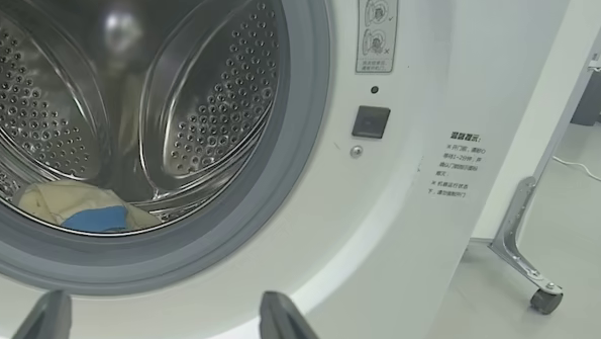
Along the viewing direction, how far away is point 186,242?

15.7 in

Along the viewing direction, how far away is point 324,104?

14.9 in

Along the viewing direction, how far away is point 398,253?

16.4 in

